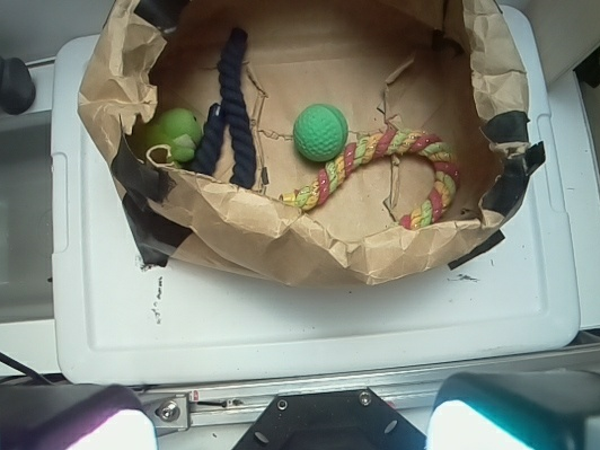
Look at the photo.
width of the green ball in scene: 4 cm
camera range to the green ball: 27 cm
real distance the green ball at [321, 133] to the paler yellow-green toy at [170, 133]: 11 cm
